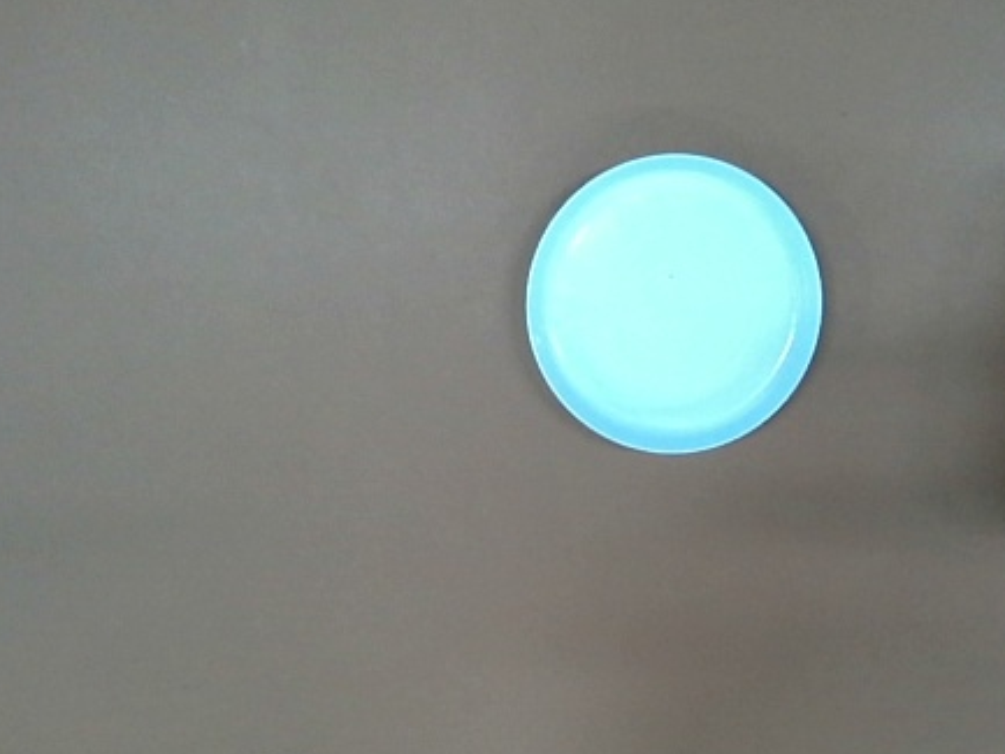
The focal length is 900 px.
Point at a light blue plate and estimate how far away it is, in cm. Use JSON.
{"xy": [674, 281], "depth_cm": 56.7}
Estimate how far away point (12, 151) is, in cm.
55.3
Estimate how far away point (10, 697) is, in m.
0.644
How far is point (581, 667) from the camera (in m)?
0.639
